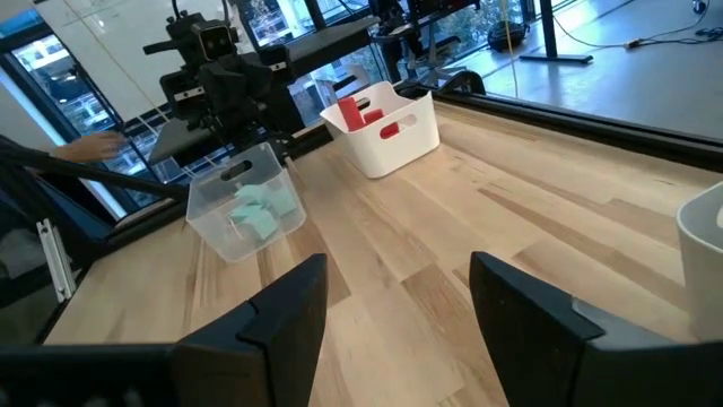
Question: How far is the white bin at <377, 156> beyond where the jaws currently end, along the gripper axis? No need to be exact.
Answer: about 0.41 m

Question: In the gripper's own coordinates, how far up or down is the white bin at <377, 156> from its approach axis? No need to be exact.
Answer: 0.06 m down

